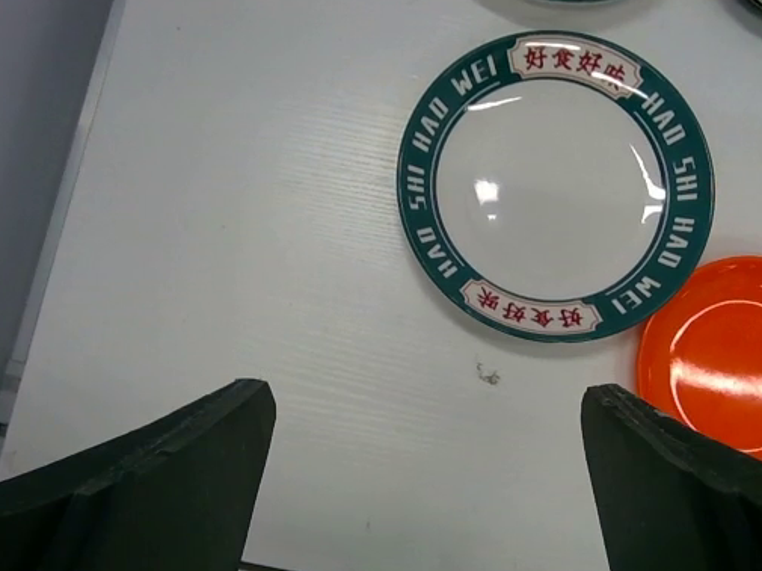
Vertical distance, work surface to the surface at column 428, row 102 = 1.8 cm
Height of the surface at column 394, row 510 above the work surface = 0.0 cm
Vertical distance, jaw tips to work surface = 22.3 cm
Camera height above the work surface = 37.3 cm
